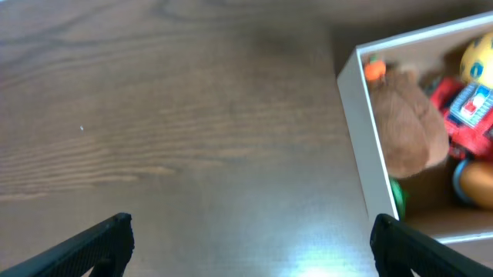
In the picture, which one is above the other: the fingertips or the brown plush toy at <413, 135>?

The brown plush toy at <413, 135>

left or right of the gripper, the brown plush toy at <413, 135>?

Right

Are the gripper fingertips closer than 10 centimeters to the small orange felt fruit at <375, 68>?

No

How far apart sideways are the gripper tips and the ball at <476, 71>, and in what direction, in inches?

Right by 8.9 inches

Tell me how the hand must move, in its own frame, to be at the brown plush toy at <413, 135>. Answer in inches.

Right by 6.0 inches, down by 1.0 inches and forward by 5.4 inches

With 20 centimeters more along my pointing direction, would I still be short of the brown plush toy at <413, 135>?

No

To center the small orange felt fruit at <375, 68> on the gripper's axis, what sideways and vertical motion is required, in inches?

Right by 5.1 inches and up by 1.0 inches

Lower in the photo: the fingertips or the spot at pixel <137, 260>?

The spot at pixel <137, 260>

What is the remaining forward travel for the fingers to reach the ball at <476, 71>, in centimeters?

18.1 centimeters

